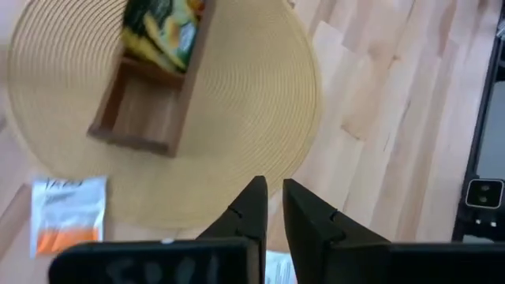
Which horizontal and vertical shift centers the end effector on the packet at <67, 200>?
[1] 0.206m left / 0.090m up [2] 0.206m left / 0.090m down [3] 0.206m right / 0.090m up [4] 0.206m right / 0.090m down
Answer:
[2] 0.206m left / 0.090m down
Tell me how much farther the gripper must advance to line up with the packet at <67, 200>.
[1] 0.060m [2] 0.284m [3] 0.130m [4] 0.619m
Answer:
[3] 0.130m
